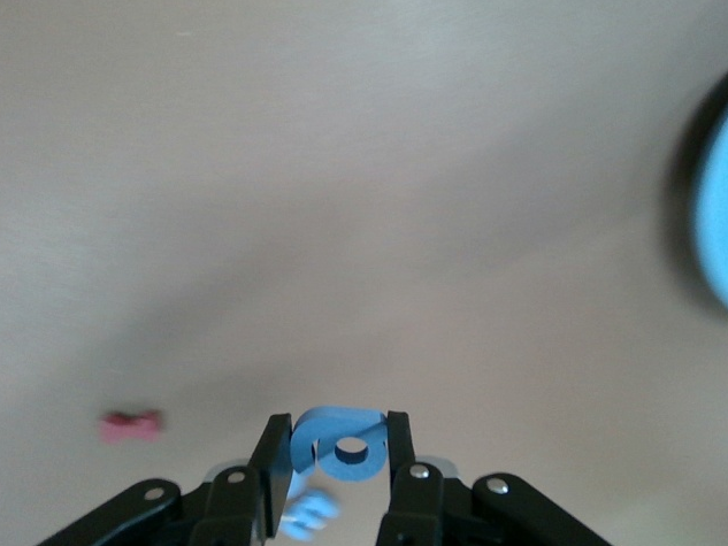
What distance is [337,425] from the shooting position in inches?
6.06

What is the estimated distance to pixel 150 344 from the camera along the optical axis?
272 millimetres

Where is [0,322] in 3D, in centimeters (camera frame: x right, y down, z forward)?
(-21.2, 2.9, 25.9)

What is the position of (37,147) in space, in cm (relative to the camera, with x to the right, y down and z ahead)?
(-17.4, -6.7, 23.6)

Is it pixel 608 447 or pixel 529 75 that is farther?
pixel 608 447

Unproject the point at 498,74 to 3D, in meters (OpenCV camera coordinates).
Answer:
(0.076, -0.113, 0.251)

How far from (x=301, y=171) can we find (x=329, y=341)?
0.350 ft

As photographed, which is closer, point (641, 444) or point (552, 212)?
point (552, 212)

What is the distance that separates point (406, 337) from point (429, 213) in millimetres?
81

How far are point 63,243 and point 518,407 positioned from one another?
308 millimetres

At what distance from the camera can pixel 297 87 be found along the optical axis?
0.793ft

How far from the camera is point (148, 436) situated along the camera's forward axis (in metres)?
0.280

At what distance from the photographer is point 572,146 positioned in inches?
10.50

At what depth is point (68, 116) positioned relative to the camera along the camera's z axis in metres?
0.234

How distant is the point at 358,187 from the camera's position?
0.852 feet

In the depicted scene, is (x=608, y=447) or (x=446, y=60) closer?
(x=446, y=60)

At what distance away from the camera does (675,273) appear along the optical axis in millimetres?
297

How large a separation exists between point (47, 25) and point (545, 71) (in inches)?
10.39

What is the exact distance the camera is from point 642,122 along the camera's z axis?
267mm

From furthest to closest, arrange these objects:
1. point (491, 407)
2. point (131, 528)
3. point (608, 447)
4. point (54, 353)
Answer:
point (608, 447), point (491, 407), point (54, 353), point (131, 528)

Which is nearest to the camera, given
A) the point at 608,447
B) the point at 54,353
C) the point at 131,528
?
the point at 131,528

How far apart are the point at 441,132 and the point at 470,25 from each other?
0.058 meters

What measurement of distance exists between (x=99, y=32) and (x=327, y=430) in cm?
22.6
